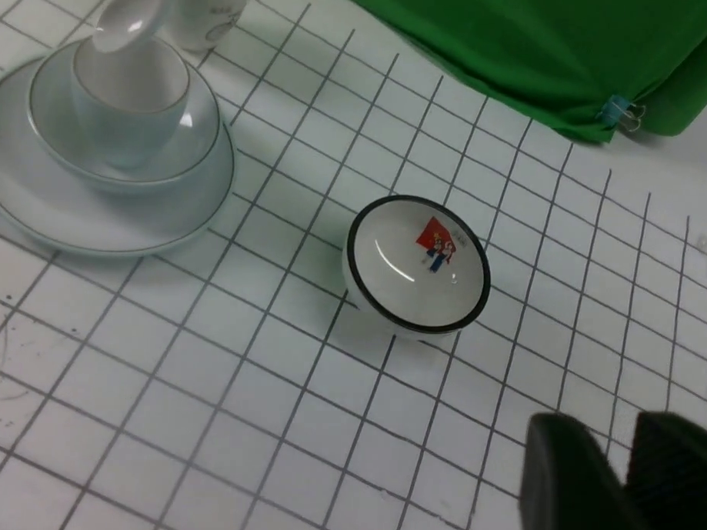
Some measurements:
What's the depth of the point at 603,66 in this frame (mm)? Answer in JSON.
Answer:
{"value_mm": 671}
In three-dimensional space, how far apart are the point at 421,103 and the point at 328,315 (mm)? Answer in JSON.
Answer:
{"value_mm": 251}
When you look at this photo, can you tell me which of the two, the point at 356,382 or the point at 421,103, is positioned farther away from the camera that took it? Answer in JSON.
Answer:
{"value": "point at 421,103"}
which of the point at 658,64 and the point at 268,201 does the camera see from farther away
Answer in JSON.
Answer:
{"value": "point at 658,64"}
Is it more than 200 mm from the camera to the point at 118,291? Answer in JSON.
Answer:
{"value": true}
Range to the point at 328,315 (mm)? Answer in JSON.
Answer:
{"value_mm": 519}
